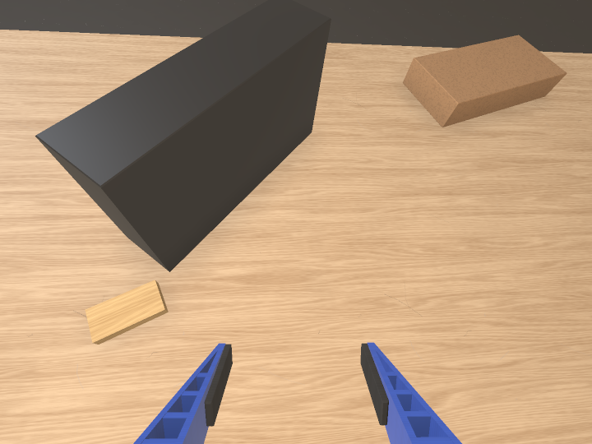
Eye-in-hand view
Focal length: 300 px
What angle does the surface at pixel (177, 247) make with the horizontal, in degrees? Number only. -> 90
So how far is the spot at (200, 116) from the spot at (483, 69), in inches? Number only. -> 18
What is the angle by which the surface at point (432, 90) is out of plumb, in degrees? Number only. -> 0
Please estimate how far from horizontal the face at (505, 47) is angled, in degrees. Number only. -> 0
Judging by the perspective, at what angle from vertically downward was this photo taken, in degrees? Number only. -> 29
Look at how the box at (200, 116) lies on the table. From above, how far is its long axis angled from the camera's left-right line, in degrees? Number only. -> 54
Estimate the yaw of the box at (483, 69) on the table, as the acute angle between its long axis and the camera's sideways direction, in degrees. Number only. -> 24
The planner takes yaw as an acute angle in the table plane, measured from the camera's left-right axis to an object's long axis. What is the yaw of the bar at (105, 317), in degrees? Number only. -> 28
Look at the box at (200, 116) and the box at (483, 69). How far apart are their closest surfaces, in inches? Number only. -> 7
